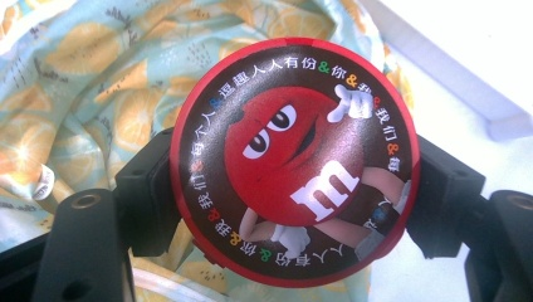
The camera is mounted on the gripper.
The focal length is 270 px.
Edge to edge, the round red-lidded candy tin spans 7.3 centimeters.
